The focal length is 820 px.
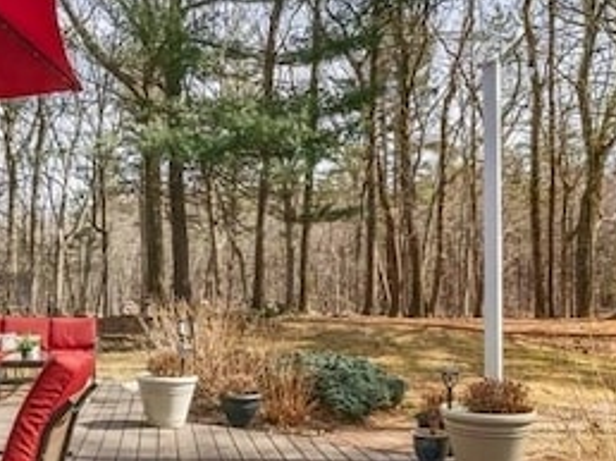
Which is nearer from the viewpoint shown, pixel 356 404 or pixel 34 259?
pixel 356 404

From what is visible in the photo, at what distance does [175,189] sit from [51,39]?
10094 millimetres

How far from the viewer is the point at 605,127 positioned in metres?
17.2

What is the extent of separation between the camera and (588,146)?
1751 centimetres

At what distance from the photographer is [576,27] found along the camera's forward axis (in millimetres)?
17547

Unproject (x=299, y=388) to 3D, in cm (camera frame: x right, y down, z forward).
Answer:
(-9, 129, 668)

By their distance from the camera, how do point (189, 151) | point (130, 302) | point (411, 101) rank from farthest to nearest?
point (130, 302) → point (411, 101) → point (189, 151)

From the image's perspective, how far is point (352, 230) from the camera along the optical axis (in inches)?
1088

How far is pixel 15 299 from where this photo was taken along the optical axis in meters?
19.3

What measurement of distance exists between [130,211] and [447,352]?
45.8ft

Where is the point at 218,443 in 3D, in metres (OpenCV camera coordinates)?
(-0.64, 1.51, 5.71)

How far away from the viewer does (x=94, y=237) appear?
22.1 m

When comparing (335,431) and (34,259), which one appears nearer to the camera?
(335,431)

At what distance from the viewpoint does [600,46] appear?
1677 cm

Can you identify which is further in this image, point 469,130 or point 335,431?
point 469,130

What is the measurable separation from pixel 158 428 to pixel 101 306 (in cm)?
1651

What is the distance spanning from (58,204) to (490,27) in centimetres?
1106

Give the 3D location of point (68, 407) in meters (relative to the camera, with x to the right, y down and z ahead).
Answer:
(-0.68, 0.50, 2.22)

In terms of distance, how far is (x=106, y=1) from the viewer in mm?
12811

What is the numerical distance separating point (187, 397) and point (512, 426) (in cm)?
253

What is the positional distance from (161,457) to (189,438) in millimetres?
707

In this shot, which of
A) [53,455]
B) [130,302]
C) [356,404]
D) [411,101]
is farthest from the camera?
[130,302]

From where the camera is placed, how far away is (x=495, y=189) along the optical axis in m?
5.59
